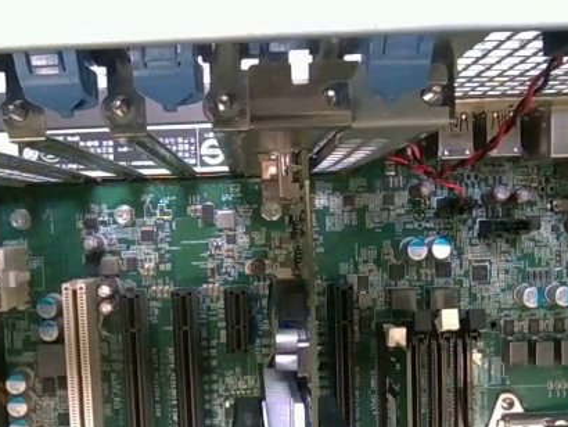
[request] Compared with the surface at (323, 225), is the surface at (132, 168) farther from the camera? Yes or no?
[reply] no
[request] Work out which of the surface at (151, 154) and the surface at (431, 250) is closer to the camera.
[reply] surface at (151, 154)
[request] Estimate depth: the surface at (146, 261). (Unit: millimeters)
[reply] 214
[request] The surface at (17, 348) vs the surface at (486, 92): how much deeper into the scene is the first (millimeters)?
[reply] 30
